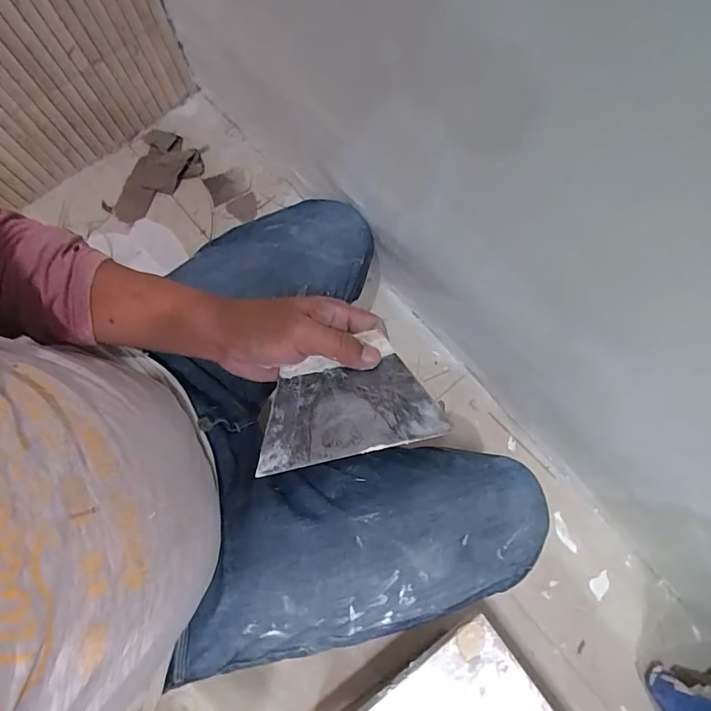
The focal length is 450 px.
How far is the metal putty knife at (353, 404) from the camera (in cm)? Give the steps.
Edges: (255, 471), (451, 426)
True span parallel to the image plane ~ 15.2 cm
Span in pixels = sqrt((451 - 255)**2 + (471 - 426)**2) = 201 px
Depth = focal length * true span / span in pixels = 450 * 15.2 / 201 = 34.0 cm
